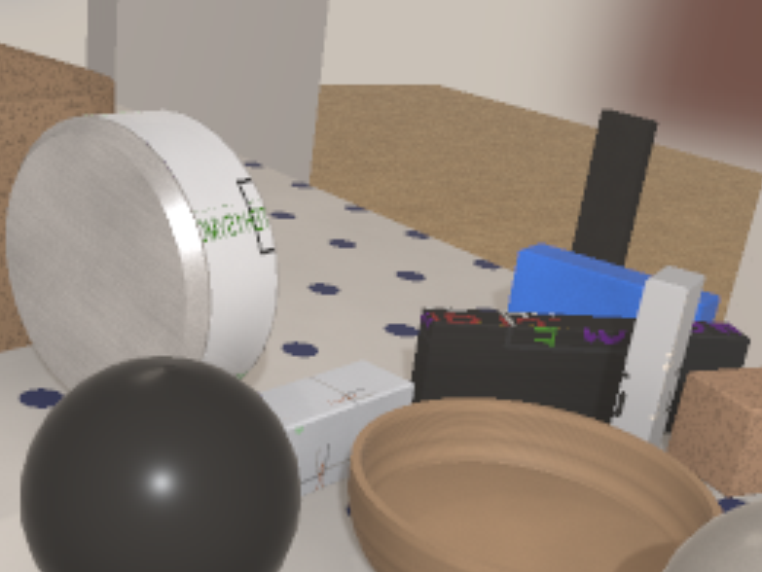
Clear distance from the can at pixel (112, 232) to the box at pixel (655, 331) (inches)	3.9 inches
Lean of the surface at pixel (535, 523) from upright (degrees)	90°
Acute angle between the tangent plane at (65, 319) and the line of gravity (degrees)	0°
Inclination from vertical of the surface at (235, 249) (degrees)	22°
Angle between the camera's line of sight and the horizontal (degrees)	18°
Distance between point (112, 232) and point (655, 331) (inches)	5.9 inches
